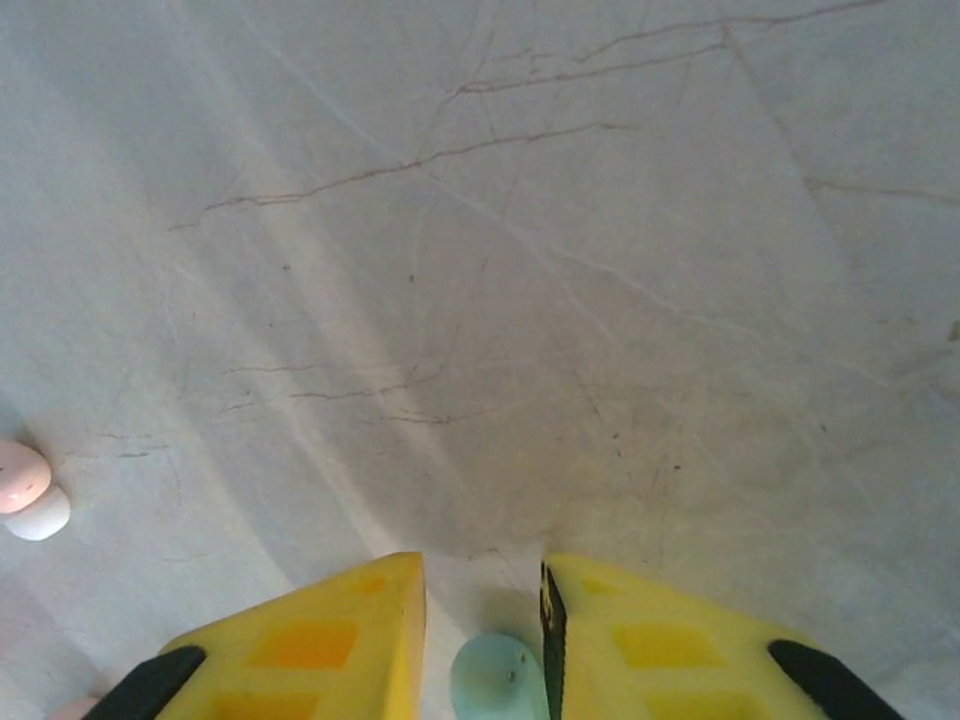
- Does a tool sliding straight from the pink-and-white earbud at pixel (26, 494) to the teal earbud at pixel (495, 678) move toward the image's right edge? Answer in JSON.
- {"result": "yes"}
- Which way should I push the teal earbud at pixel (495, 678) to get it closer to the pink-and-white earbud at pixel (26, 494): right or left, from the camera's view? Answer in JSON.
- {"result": "left"}
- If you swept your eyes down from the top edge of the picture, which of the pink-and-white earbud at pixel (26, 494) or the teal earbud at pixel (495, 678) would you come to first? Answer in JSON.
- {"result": "the pink-and-white earbud"}
